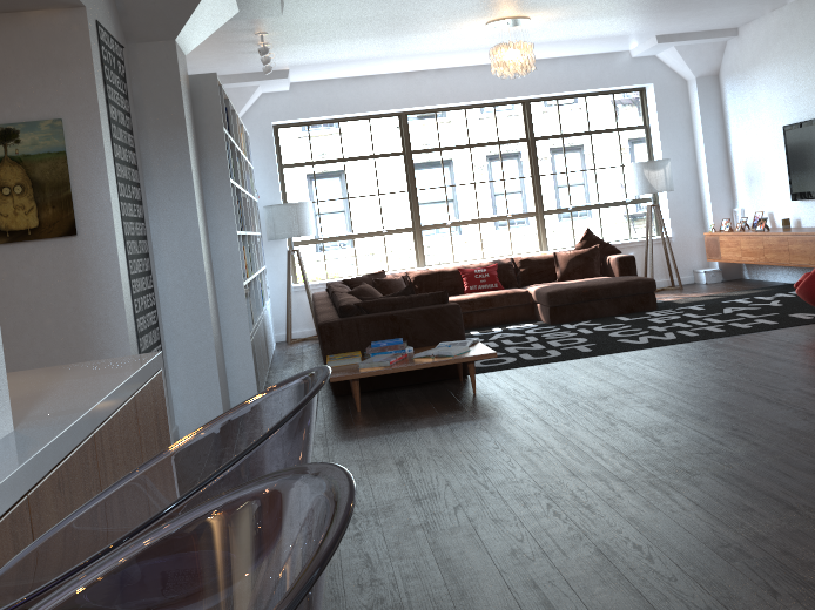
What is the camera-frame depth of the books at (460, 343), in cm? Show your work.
Edges: (436, 346), (478, 341)
Actual size across the view ~ 30.7 cm
Apparent size = sqrt((478 - 436)**2 + (346 - 341)**2) = 42 px
Focal length ~ 1040 px
Distance from the camera = focal length * actual size / apparent size = 1040 * 30.7 / 42 = 760.2 cm
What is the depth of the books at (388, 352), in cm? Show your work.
Edges: (365, 354), (413, 347)
Actual size across the view ~ 34.7 cm
Apparent size = sqrt((413 - 365)**2 + (354 - 347)**2) = 49 px
Distance from the camera = focal length * actual size / apparent size = 1040 * 34.7 / 49 = 736.5 cm
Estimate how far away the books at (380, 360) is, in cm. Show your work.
Edges: (359, 364), (407, 357)
Actual size across the view ~ 33.0 cm
Apparent size = sqrt((407 - 359)**2 + (364 - 357)**2) = 49 px
Distance from the camera = focal length * actual size / apparent size = 1040 * 33.0 / 49 = 700.4 cm
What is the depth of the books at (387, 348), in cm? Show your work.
Edges: (365, 351), (407, 346)
Actual size across the view ~ 30.4 cm
Apparent size = sqrt((407 - 365)**2 + (351 - 346)**2) = 42 px
Distance from the camera = focal length * actual size / apparent size = 1040 * 30.4 / 42 = 752.8 cm
